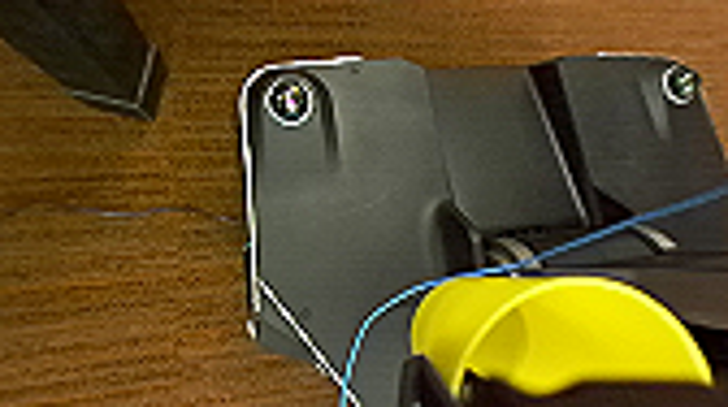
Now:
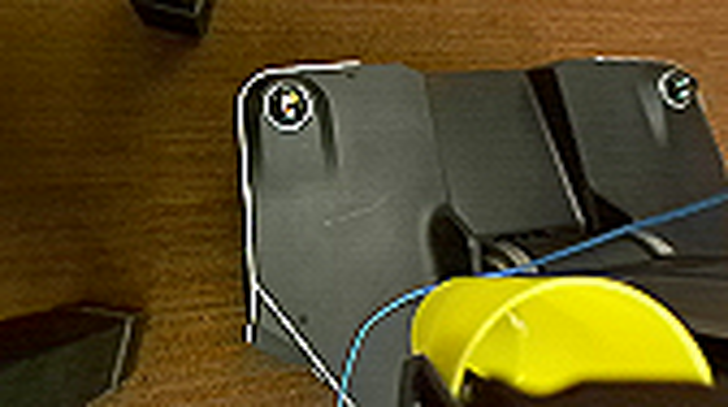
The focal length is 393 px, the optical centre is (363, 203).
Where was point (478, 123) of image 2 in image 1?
[480, 119]
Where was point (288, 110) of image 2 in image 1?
[291, 106]
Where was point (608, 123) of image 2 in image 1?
[610, 118]
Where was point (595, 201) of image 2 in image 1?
[597, 197]
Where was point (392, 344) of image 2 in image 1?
[394, 338]
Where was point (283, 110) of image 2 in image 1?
[287, 106]
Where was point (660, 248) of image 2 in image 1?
[663, 244]
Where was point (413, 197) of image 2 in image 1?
[415, 192]
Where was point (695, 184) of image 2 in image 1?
[697, 179]
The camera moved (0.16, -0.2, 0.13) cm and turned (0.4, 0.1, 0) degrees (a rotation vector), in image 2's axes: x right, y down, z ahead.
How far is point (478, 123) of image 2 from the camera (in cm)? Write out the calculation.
Same point in image 1: (480, 119)
Lens distortion: small
Without the rotation = (480, 119) rotated by (-0.4, -0.1, 0) degrees = (479, 122)
Parallax in x = 479 - 478 = 1 px, too small to triangulate
Estimated depth ≈ 53.8 cm
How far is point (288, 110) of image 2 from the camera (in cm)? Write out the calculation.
Same point in image 1: (291, 106)
Lens distortion: small
Without the rotation = (291, 106) rotated by (-0.4, -0.1, 0) degrees = (290, 109)
Parallax in x = 290 - 288 = 2 px, too small to triangulate
Estimated depth ≈ 44.1 cm
